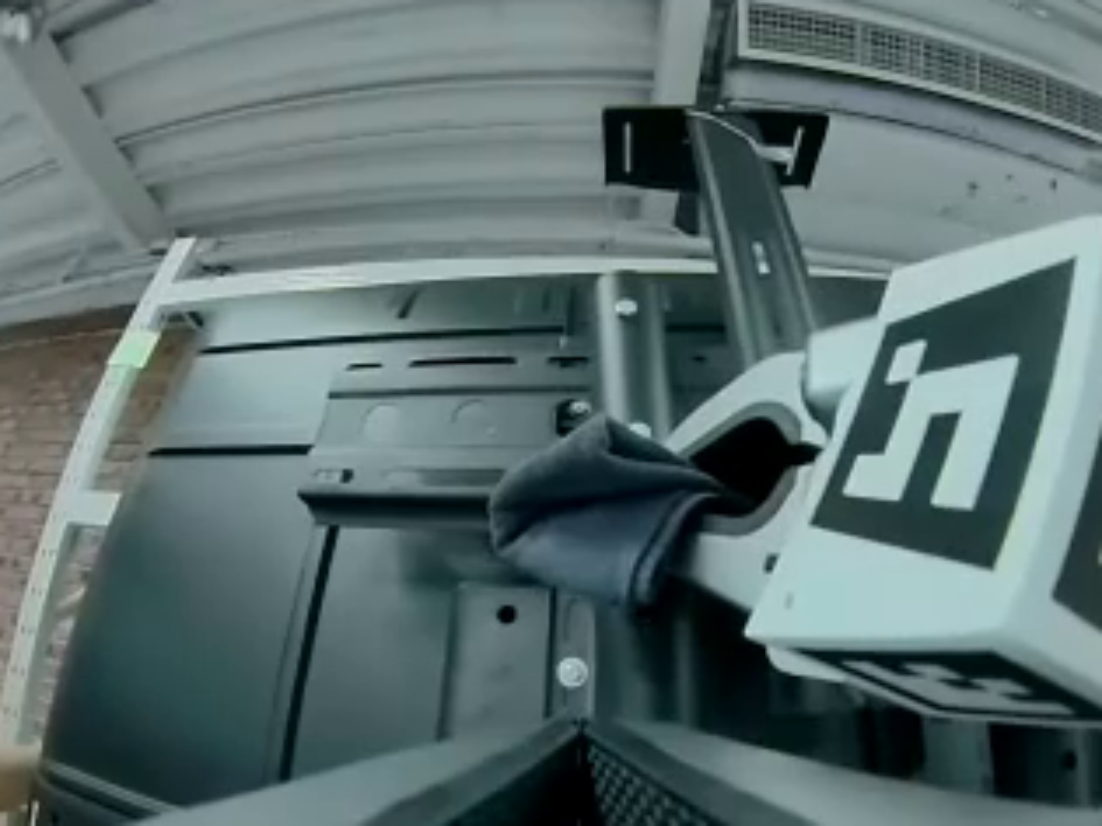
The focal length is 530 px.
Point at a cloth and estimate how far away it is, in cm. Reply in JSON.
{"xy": [592, 512], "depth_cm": 18.9}
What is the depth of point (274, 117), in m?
1.461
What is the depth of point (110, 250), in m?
1.753
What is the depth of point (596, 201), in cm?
177.0
